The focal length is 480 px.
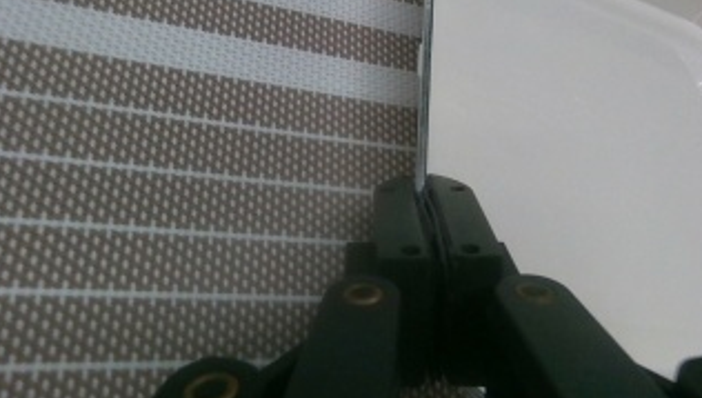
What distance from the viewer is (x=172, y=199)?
103 millimetres

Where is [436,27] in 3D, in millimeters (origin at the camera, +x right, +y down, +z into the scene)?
(25, -50, 139)

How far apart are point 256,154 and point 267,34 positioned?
0.106ft

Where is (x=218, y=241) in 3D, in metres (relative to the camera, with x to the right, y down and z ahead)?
(-0.028, 0.009, 0.104)

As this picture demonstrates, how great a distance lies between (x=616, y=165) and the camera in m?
0.15

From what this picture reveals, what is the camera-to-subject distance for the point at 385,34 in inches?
5.17

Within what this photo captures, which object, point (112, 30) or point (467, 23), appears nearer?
point (112, 30)

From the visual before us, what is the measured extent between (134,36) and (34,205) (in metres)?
0.04

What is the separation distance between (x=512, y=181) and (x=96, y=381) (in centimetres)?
10.3

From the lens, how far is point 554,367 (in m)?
0.06

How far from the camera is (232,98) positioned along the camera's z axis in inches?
4.44

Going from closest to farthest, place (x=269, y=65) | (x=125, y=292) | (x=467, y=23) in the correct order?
(x=125, y=292) → (x=269, y=65) → (x=467, y=23)

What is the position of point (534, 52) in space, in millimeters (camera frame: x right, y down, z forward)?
(61, -49, 157)

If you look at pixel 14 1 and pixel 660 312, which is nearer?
pixel 14 1

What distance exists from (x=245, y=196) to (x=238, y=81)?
0.03 metres

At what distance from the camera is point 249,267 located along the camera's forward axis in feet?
0.34

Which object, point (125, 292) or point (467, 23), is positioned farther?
point (467, 23)

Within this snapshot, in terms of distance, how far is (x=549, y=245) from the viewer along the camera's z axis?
0.12 metres

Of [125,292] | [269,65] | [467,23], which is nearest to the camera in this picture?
[125,292]

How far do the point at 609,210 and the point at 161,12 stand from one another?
134 millimetres

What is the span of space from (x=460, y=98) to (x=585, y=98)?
0.06 metres

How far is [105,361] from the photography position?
91 mm

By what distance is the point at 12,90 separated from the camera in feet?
0.32
